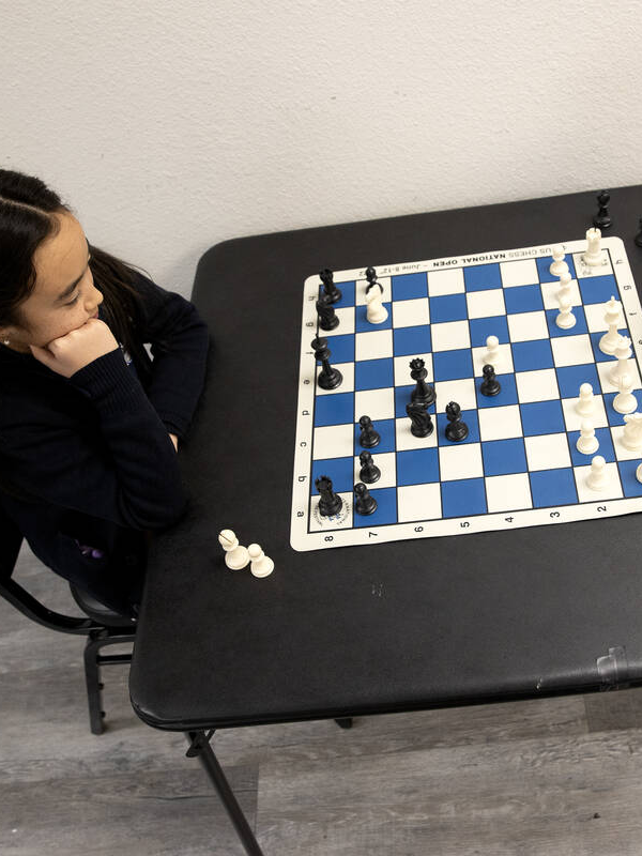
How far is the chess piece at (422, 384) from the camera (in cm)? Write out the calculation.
Endpoints: (421, 358), (423, 405)
True span ≈ 7.8 cm
Span in pixels = √((423 - 421)² + (405 - 358)²) = 47 px
Focal length ≈ 850 px
Distance from the camera = focal length · true span / span in pixels = 850 · 7.8 / 47 = 141.1 cm
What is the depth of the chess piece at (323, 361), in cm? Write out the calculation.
Endpoints: (323, 337), (331, 390)
True span ≈ 9.2 cm
Span in pixels = √((331 - 323)² + (390 - 337)²) = 54 px
Distance from the camera = focal length · true span / span in pixels = 850 · 9.2 / 54 = 144.8 cm
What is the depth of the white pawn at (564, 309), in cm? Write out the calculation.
Endpoints: (566, 293), (565, 329)
True span ≈ 6.3 cm
Span in pixels = √((566 - 565)² + (329 - 293)²) = 36 px
Distance from the camera = focal length · true span / span in pixels = 850 · 6.3 / 36 = 148.8 cm
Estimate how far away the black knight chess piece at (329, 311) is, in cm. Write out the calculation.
Endpoints: (319, 290), (324, 330)
True span ≈ 7.4 cm
Span in pixels = √((324 - 319)² + (330 - 290)²) = 40 px
Distance from the camera = focal length · true span / span in pixels = 850 · 7.4 / 40 = 157.2 cm
